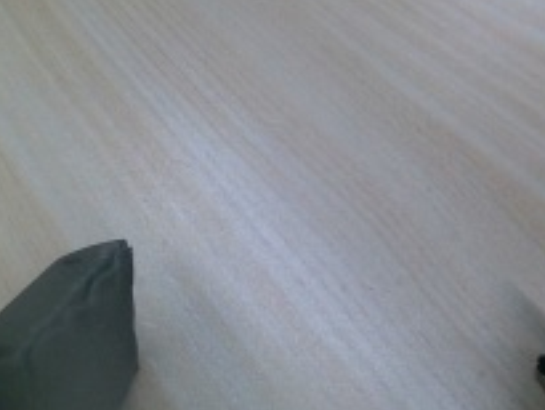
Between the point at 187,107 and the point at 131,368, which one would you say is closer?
the point at 131,368

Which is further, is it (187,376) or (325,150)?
(325,150)

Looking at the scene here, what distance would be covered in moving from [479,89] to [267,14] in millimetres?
56

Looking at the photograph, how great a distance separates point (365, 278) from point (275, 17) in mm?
75

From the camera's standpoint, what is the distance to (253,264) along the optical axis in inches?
4.41

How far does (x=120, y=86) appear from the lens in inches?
5.44

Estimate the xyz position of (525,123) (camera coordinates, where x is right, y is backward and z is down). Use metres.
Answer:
(0.057, -0.129, -0.018)

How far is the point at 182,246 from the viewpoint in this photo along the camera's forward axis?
0.377 ft

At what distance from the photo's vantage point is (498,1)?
151 mm

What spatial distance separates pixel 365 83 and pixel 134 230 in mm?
63

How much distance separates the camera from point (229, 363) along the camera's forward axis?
102mm

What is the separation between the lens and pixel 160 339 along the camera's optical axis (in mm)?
105

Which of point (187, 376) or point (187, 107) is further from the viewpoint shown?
point (187, 107)

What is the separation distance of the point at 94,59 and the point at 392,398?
0.340ft

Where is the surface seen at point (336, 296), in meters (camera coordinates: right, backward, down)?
(0.012, -0.108, 0.017)

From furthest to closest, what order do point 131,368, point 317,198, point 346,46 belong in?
point 346,46, point 317,198, point 131,368

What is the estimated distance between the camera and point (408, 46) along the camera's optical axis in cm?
14.3

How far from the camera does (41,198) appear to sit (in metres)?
0.12

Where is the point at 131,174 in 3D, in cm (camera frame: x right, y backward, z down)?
(-3.0, -12.5, -0.6)

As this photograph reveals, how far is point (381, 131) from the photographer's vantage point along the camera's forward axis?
0.422 ft

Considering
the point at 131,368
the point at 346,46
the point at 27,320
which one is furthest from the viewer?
the point at 346,46

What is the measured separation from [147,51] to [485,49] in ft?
0.27

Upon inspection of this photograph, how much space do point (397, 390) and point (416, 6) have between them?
0.326 ft
